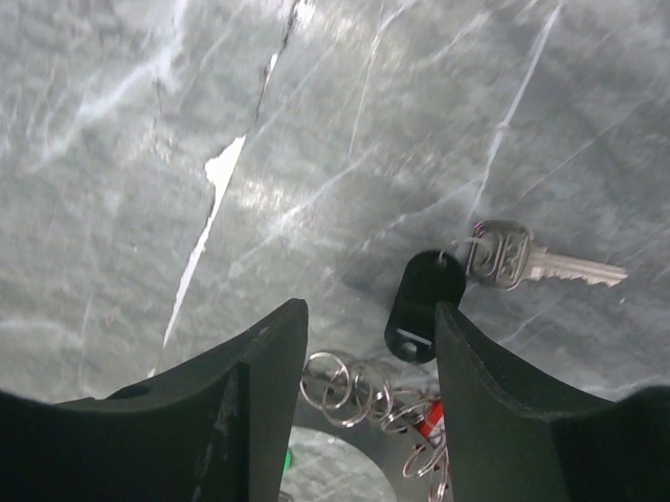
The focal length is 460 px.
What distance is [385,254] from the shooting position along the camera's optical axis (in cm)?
16.2

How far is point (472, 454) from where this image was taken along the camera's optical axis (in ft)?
0.260

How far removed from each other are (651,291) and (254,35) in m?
0.155

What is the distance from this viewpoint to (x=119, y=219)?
0.186 meters

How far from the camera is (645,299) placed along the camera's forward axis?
14.4 cm

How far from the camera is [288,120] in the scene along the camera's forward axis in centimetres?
15.4

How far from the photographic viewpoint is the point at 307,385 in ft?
0.630

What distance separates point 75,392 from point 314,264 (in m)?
0.144

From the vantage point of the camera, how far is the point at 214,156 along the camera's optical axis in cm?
16.6

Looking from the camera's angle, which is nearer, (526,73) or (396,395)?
(526,73)

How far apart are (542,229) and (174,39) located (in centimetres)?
13.6

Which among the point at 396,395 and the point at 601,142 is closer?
the point at 601,142

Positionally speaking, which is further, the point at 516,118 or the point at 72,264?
the point at 72,264

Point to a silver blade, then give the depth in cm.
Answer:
[536,265], 14.9 cm

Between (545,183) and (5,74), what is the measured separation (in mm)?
192

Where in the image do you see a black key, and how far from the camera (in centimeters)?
[421, 303], 16.2 centimeters

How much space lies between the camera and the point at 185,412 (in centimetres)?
6.3

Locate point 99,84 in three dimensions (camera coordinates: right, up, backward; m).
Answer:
(-0.081, 0.058, -0.166)

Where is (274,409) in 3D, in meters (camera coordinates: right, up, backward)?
(-0.014, -0.037, -0.107)
